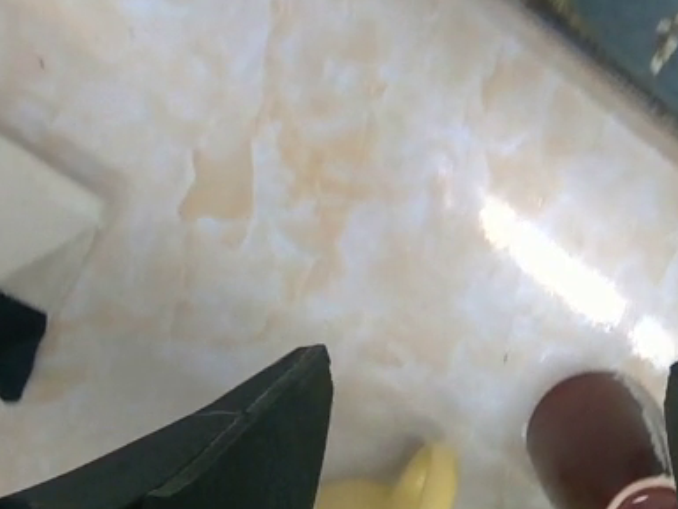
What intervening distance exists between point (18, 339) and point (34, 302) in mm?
17

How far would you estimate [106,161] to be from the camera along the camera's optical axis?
0.341 metres

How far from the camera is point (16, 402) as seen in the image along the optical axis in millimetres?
361

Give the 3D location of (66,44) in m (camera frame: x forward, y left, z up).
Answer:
(0.336, 0.107, 0.084)

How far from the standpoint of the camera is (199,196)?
1.117ft

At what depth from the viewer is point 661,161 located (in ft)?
1.050

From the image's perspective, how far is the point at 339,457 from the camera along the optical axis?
1.158ft

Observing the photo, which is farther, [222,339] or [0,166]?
[222,339]

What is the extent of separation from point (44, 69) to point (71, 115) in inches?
0.79

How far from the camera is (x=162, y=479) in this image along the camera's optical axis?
0.089 meters

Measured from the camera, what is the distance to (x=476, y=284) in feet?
1.102

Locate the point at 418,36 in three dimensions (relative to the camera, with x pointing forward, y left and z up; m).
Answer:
(0.322, -0.034, 0.092)

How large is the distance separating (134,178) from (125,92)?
3.5 centimetres

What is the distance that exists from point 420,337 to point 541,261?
0.064 meters

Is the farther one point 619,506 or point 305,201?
point 305,201

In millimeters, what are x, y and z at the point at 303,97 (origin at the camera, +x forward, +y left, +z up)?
(330, 13, 66)

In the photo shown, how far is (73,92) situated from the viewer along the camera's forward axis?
338 mm

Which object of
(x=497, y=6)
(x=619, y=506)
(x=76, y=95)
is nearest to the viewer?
(x=619, y=506)

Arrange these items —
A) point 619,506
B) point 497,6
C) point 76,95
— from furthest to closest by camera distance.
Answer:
point 76,95
point 497,6
point 619,506

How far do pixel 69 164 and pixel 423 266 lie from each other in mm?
153

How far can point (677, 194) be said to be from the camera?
32.2 centimetres

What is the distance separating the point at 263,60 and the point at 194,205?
6.7cm

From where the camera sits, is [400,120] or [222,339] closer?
[400,120]
